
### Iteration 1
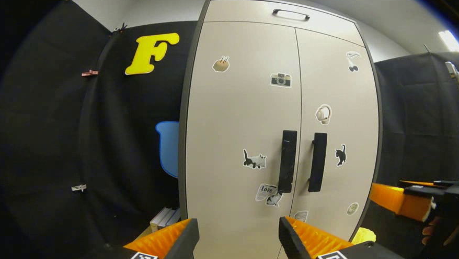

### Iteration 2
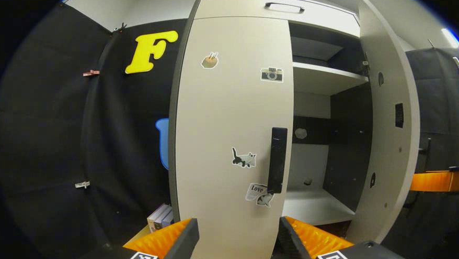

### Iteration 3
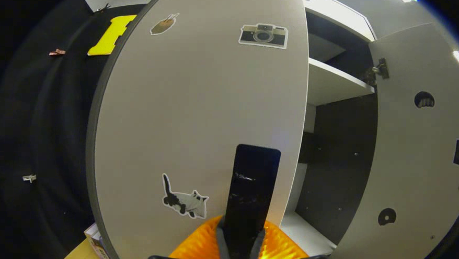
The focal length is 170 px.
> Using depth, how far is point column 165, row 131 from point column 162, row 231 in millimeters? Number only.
139
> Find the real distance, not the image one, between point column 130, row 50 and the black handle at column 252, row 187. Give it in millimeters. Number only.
232
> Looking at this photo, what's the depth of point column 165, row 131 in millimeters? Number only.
165
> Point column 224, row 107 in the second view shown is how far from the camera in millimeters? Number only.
349
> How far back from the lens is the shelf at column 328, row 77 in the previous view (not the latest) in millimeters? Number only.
386
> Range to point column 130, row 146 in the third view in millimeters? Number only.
160
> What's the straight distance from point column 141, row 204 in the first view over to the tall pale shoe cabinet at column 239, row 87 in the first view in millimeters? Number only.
846
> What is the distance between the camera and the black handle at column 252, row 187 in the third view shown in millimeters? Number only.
139
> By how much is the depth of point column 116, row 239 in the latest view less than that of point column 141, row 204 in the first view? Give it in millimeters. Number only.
595
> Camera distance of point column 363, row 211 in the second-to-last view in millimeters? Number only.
283
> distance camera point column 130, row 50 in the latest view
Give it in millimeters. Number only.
167
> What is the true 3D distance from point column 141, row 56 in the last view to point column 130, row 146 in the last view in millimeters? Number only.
123
